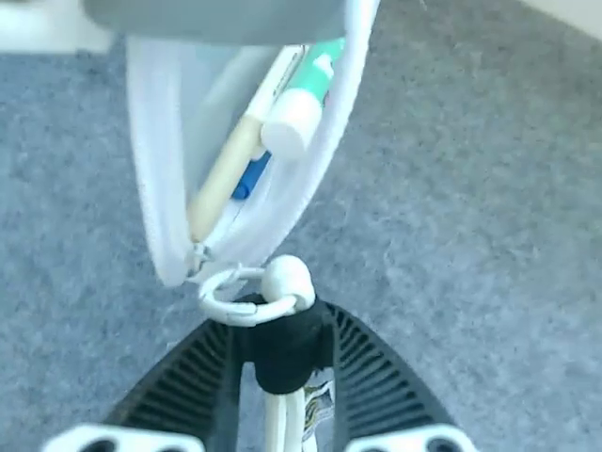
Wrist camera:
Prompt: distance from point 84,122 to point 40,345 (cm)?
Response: about 15.0 cm

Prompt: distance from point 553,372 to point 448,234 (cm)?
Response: about 9.6 cm

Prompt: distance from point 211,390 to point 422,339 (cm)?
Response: about 17.4 cm

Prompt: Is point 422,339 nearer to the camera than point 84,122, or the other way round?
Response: point 422,339

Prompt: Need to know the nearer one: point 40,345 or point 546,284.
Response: point 40,345

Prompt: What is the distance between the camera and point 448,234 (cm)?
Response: about 27.2 cm

